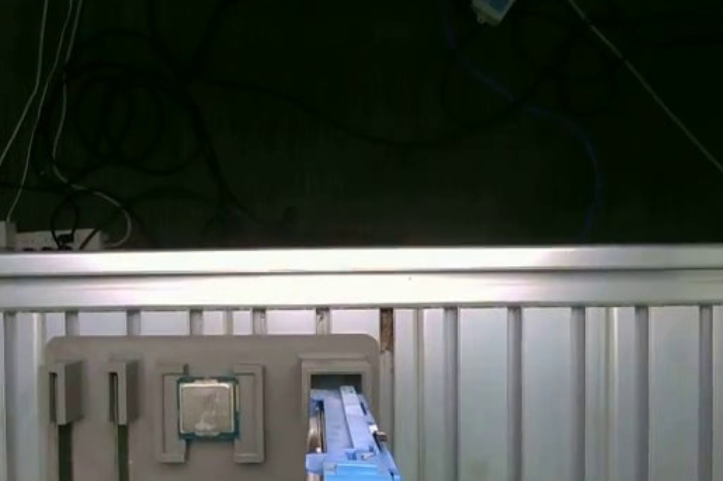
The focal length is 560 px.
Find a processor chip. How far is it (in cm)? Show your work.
Pixel: (207, 400)
Endpoints: (207, 379), (207, 438)
Size in the image = 438 − 379 = 59 px
Physical size ≈ 3.5 cm
Depth = focal length × physical size ÷ size in the image = 560 × 3.5 ÷ 59 = 33.2 cm
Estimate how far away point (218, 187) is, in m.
1.18
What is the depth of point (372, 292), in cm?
34.7
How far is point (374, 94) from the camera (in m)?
1.16
